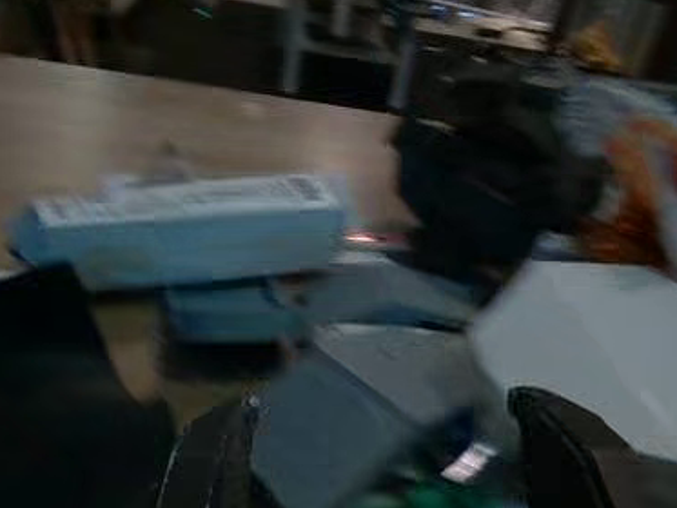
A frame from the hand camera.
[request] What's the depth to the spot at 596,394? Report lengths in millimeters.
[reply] 179 millimeters
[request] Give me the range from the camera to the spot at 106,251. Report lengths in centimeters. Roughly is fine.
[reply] 27 centimeters
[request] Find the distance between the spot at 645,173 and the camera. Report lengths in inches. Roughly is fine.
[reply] 11 inches
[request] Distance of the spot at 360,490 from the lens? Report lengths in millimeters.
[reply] 194 millimeters
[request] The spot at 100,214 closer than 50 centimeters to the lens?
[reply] yes
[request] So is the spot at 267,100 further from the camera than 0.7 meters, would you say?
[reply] no
